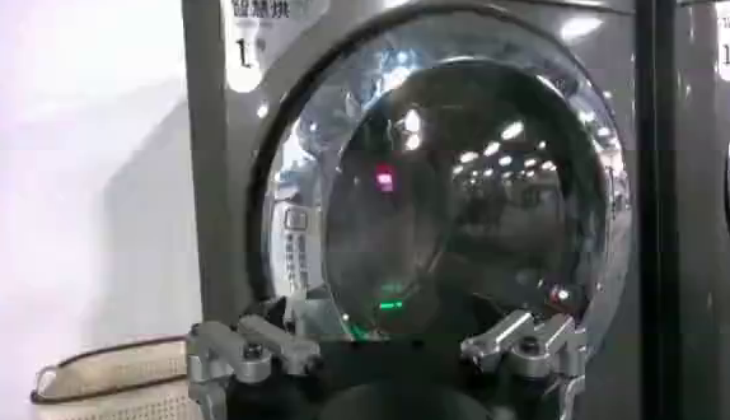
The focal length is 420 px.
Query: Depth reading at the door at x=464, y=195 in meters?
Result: The distance from the camera to the door at x=464, y=195 is 0.637 m.
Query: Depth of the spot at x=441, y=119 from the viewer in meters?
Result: The spot at x=441, y=119 appears at a camera distance of 0.612 m.
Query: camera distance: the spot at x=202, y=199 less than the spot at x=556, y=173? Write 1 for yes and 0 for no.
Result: 1
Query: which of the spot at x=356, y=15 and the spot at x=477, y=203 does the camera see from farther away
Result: Between the spot at x=356, y=15 and the spot at x=477, y=203, the object deeper in the scene is the spot at x=477, y=203.
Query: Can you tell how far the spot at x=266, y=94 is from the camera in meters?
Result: From the lens, the spot at x=266, y=94 is about 0.505 m away.
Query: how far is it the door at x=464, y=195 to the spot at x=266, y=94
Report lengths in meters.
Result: The Euclidean distance from the door at x=464, y=195 to the spot at x=266, y=94 measures 0.322 m.
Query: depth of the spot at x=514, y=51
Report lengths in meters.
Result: From the look of it, the spot at x=514, y=51 is 0.591 m from the camera.
